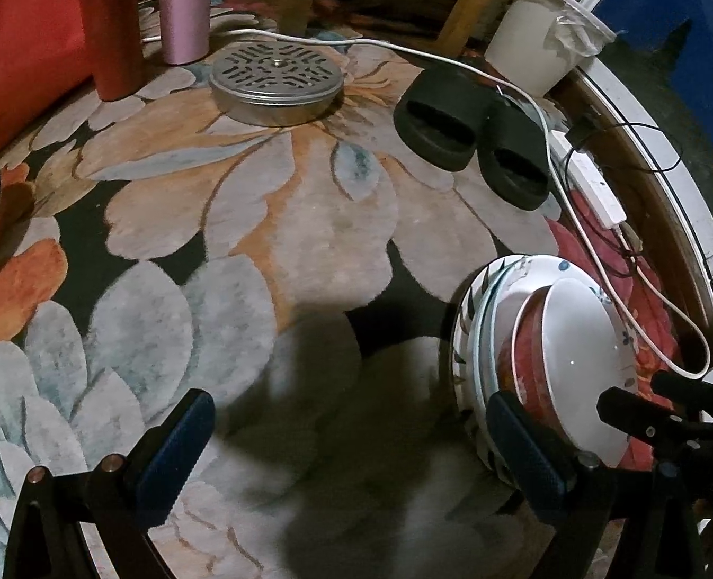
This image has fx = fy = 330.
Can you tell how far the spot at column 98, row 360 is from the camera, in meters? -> 0.162
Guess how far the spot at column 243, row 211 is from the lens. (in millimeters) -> 233
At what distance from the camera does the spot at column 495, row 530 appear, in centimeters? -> 18.6
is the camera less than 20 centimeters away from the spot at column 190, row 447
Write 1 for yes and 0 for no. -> 1
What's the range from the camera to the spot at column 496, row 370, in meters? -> 0.173
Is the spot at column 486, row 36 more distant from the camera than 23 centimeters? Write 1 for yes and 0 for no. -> 1
